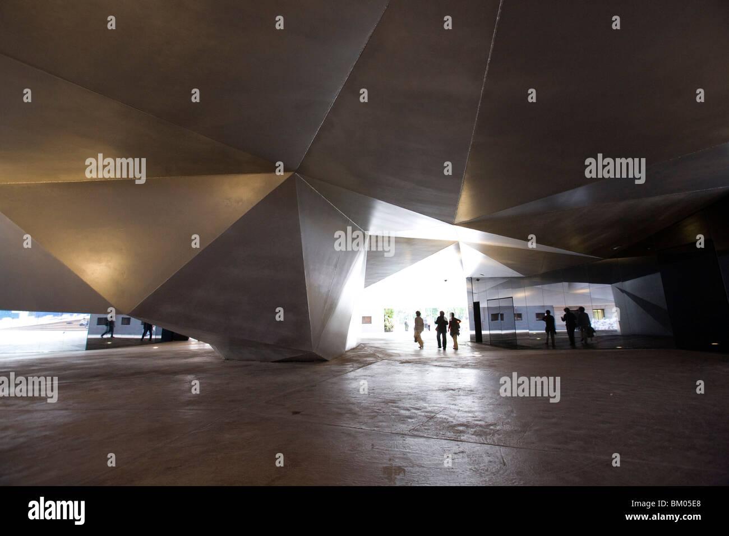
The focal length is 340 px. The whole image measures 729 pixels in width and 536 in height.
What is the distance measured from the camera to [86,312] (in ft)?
34.7

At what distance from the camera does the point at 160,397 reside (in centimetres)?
734

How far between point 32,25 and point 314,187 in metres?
6.27

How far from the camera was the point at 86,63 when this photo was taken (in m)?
5.05

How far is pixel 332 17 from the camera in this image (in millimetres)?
4508

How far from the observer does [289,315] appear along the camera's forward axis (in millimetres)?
10922

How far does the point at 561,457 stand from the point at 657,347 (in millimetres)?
17016

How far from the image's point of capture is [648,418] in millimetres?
5078

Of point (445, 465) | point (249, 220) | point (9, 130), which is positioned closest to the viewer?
point (445, 465)

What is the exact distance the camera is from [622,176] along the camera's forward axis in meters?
8.58

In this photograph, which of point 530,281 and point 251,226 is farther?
point 530,281

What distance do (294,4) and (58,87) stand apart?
168 inches

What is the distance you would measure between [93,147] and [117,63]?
330 centimetres

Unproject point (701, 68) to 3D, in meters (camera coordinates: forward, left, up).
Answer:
(5.25, -5.25, 3.11)

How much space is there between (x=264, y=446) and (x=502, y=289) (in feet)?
75.8

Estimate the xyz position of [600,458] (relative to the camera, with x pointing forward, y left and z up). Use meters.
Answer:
(3.67, -2.57, -2.07)

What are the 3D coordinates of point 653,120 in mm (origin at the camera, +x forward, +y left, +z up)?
(6484, -5549, 2831)

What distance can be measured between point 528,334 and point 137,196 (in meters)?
21.0

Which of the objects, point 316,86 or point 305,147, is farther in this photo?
point 305,147

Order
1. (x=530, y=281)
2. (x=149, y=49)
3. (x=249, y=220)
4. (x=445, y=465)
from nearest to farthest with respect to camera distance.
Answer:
(x=445, y=465), (x=149, y=49), (x=249, y=220), (x=530, y=281)

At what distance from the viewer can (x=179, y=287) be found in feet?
32.2

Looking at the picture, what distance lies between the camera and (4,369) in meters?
12.9

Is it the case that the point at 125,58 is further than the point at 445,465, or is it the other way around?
the point at 125,58
